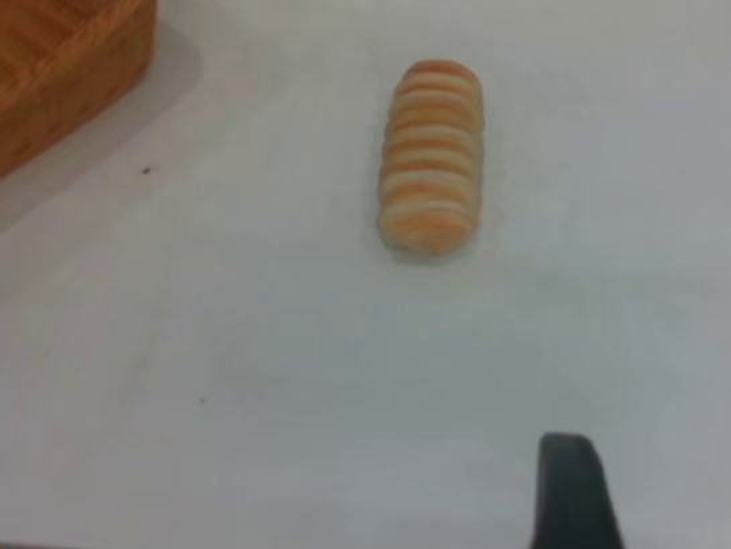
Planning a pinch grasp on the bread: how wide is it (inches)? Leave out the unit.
2.4
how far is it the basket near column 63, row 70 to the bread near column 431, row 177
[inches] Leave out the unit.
8.5
